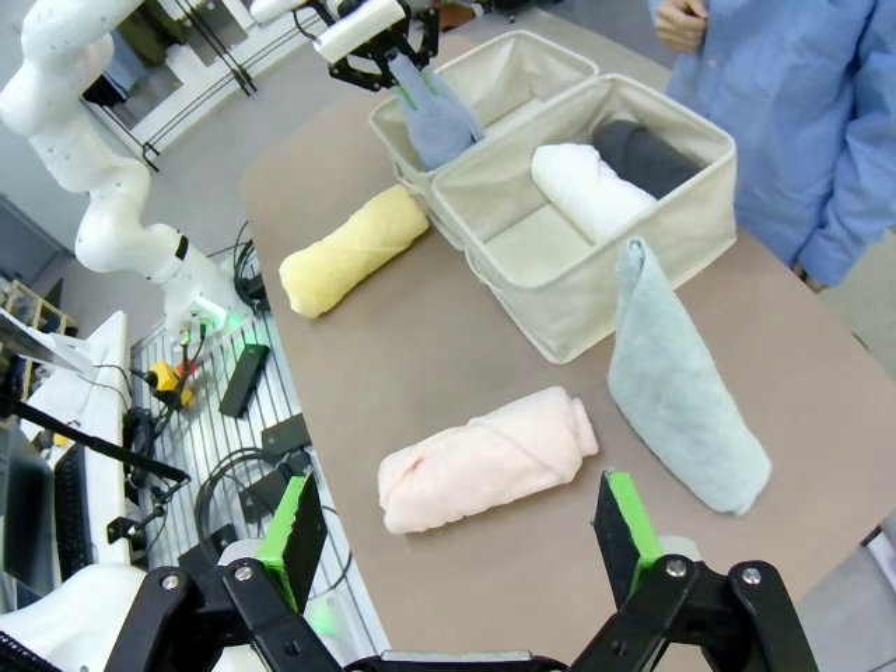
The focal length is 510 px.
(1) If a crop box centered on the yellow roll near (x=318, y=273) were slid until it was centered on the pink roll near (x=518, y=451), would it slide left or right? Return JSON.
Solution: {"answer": "right"}
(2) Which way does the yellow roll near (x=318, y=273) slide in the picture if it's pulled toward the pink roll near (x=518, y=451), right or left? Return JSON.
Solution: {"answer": "right"}
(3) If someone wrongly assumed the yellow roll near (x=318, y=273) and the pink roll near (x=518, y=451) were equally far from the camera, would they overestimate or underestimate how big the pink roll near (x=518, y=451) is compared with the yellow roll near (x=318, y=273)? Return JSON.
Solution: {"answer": "overestimate"}
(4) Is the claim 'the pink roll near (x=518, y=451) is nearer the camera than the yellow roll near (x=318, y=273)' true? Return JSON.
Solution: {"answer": "yes"}
